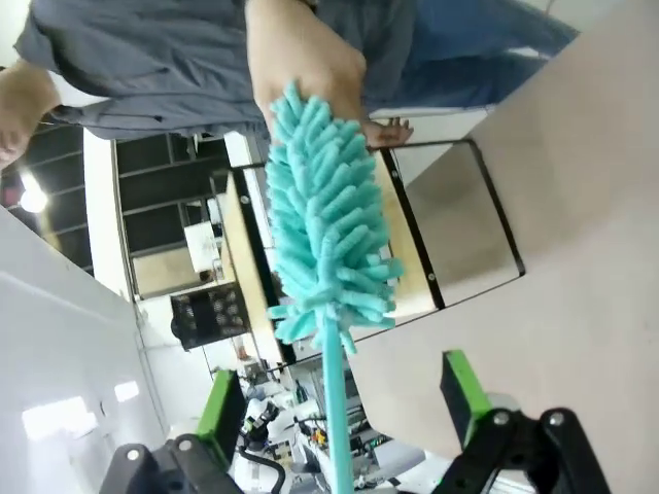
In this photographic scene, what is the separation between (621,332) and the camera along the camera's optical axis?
13.57 inches

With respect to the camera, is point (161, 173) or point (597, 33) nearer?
point (597, 33)

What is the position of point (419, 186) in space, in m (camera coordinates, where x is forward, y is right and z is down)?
(0.752, 0.200, -0.149)

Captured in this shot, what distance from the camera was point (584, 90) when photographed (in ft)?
1.049

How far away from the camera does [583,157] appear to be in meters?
0.354

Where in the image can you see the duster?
[330,237]

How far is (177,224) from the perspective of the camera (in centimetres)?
455.0

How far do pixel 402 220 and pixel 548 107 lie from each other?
24.4cm

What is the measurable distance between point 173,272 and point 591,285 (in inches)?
188.41

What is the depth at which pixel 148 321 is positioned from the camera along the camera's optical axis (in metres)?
4.458

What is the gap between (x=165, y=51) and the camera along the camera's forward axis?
426 mm

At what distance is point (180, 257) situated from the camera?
461.6cm

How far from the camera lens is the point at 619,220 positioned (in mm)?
325

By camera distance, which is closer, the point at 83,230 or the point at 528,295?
the point at 528,295

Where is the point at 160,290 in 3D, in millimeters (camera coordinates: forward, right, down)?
(4564, -2114, 416)

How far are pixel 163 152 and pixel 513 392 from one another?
4829mm

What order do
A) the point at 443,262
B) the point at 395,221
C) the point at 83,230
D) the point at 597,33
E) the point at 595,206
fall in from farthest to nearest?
the point at 83,230
the point at 443,262
the point at 395,221
the point at 595,206
the point at 597,33

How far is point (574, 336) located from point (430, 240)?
1.237 ft
